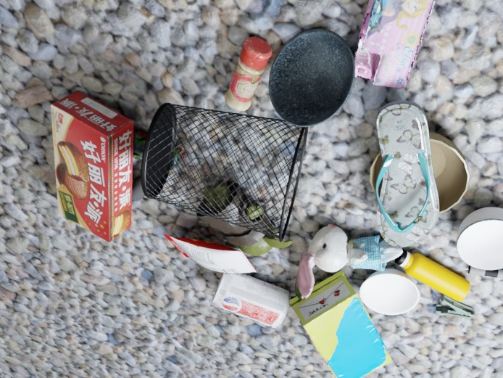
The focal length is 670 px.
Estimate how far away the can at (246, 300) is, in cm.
127.6
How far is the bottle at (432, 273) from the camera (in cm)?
119.6
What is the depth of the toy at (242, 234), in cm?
113.5
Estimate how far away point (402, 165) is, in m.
0.97
